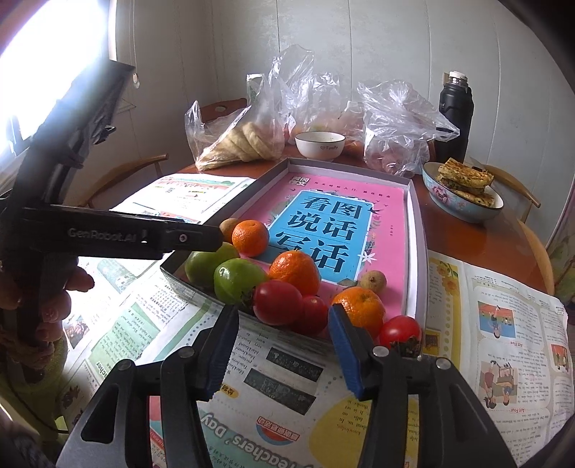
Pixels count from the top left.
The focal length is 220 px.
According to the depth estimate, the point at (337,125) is 478 millimeters from the camera.
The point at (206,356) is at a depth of 73 millimeters.
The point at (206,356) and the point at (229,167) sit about 478 millimeters from each other.
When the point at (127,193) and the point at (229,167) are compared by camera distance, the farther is the point at (127,193).
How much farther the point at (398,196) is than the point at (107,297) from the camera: 112 millimeters.
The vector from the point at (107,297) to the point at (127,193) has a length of 906 millimeters.
